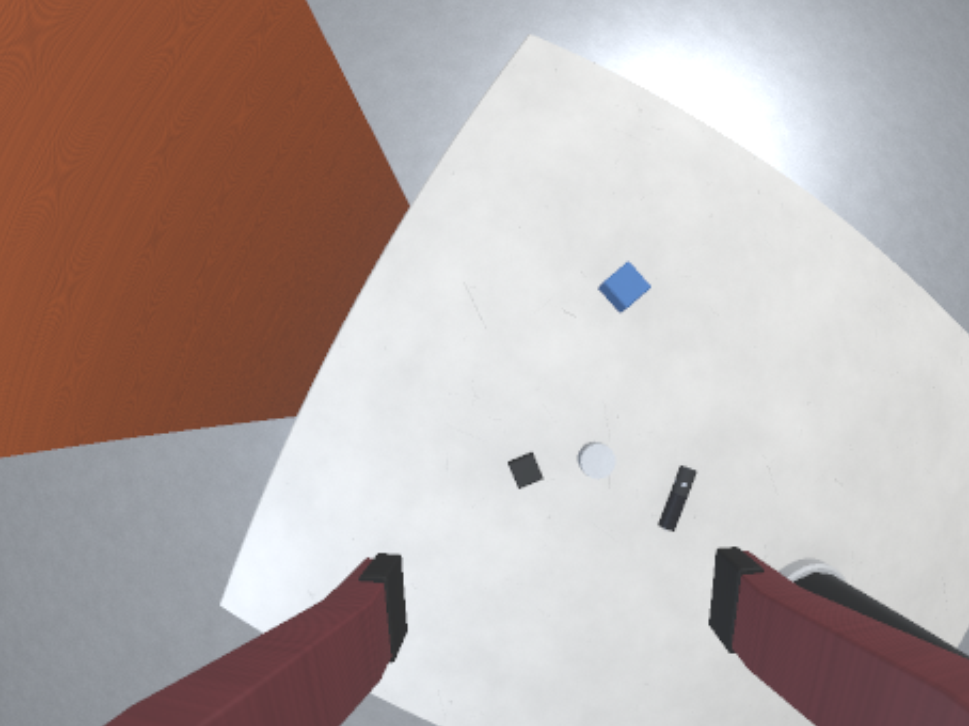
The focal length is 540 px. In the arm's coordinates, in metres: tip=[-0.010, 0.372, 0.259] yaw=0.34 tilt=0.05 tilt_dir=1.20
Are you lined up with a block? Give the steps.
Block: at (526, 470)
Spot straight below the gripper: (525, 467)
Gap right in the picture ≈ 0.001 m
Gap up in the picture ≈ -0.001 m
Picture right, in the arm's axes = (cos(yaw), sin(yaw)) = (cos(0.34), sin(0.34)) = (0.943, 0.333)
Picture up, in the arm's axes = (-sin(yaw), cos(yaw)) = (-0.333, 0.943)
Move = gap right · picture right + gap up · picture up = 0.001 · (0.943, 0.333) + (-0.001) · (-0.333, 0.943) = (0.001, -0.001) m
New position = tip + move = (-0.010, 0.372) + (0.001, -0.001) = (-0.009, 0.371) m
Distance to move = √(0.001² + (-0.001)²) = 0.001 m
Lined up (within 0.02 m)? 0.001 < 0.02, so yes
